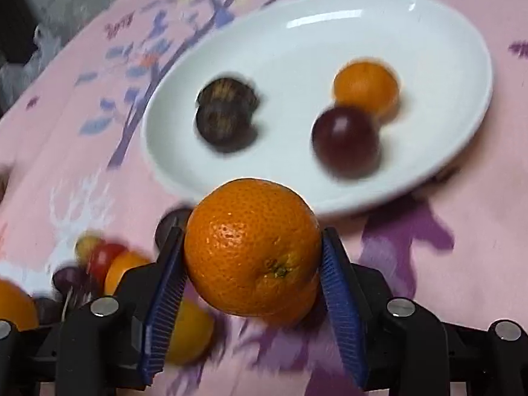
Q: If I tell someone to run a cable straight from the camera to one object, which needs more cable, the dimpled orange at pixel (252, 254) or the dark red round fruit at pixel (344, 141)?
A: The dark red round fruit
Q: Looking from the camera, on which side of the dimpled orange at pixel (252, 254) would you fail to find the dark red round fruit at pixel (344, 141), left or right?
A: Left
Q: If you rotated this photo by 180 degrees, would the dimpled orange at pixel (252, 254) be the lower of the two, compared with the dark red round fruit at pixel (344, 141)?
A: No
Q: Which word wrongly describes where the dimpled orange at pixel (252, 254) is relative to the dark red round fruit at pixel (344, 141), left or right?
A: Right
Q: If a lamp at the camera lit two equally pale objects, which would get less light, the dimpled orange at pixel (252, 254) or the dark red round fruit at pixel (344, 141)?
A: The dark red round fruit
